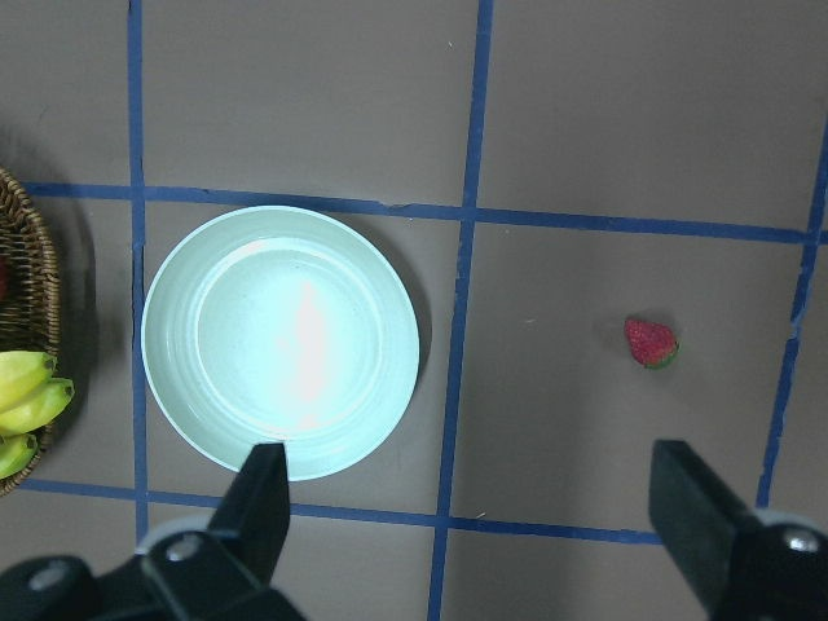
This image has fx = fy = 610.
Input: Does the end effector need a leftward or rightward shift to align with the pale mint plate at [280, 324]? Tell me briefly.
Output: Easy: left.
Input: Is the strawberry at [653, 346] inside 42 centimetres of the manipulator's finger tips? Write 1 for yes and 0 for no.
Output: 1
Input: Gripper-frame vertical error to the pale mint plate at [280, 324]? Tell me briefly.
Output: Shift 3.1 centimetres down.
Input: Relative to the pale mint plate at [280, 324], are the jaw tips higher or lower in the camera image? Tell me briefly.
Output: In the camera image, the jaw tips appear lower than the pale mint plate at [280, 324].
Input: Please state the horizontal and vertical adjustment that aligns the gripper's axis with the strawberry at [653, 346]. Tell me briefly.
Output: Move the gripper 13.8 centimetres right and 3.8 centimetres down.
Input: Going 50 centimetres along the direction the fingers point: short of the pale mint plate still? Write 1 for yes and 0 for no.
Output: 0
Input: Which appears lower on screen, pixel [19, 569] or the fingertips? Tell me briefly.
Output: In the image, pixel [19, 569] appears lower than the fingertips.
